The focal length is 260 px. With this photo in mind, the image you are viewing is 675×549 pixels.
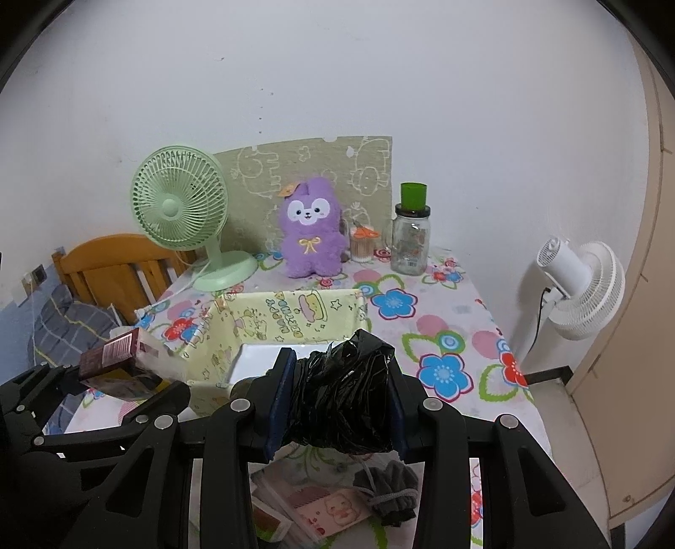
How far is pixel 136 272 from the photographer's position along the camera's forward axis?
73.4 cm

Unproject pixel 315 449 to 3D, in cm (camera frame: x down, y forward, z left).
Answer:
(17.5, 24.4, 2.2)

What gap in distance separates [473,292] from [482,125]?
16.03 inches

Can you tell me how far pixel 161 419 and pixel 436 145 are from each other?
649 mm

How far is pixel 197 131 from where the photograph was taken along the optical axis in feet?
1.65

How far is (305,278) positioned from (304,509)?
1.441ft

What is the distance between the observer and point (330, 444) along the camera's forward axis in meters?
0.10

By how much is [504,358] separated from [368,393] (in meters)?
0.34

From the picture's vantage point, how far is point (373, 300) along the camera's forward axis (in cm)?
46.8

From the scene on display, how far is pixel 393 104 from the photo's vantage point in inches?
18.24

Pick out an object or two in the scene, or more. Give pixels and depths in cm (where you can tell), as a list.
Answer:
- pink tissue pack (333, 513)
- crumpled black plastic bag (344, 401): 9.7 cm
- gray sock (390, 490): 17.1 cm
- flowered table (443, 334): 38.1 cm

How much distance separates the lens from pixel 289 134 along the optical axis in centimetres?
51.5

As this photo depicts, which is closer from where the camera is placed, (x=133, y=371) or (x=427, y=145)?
(x=133, y=371)

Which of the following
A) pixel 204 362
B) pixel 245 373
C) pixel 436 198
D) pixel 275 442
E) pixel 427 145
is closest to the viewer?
pixel 275 442

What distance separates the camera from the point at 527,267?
2.108ft

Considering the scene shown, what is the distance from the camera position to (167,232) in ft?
1.36

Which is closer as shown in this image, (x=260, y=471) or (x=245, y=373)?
(x=260, y=471)

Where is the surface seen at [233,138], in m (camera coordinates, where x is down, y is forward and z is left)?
(-0.365, 0.520, 0.247)
